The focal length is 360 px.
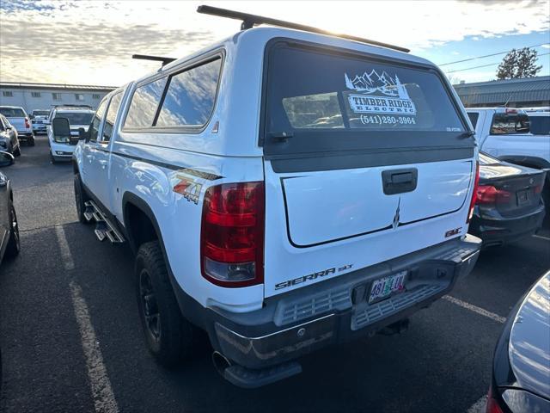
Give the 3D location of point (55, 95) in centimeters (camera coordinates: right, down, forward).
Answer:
(-3423, -1735, 5609)

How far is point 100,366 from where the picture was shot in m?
2.67

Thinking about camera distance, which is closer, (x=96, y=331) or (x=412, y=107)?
(x=412, y=107)

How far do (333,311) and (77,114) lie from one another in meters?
14.4

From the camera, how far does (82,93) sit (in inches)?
2244

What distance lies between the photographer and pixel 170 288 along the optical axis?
7.74ft

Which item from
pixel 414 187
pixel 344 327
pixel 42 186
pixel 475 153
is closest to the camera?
pixel 344 327

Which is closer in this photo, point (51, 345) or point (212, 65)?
point (212, 65)

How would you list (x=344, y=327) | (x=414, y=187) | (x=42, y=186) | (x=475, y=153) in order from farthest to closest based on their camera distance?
(x=42, y=186) > (x=475, y=153) > (x=414, y=187) > (x=344, y=327)

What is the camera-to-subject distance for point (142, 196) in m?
2.55

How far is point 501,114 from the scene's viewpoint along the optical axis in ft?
23.5

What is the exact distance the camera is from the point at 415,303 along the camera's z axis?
2.36 m

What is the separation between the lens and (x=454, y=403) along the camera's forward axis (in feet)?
7.77

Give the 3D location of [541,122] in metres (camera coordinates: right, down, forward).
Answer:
(5.72, -1.80, 7.72)

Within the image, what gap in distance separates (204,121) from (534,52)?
63881 mm

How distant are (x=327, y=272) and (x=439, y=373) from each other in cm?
138

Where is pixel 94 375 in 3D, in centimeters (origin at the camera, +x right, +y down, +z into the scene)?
(-129, 121, 258)

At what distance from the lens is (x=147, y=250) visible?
8.41 feet

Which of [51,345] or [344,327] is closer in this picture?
[344,327]

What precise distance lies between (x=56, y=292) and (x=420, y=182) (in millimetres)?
3679

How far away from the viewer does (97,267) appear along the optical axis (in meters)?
4.39

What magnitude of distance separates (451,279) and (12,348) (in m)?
3.38

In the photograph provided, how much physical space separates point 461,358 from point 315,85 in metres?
2.36
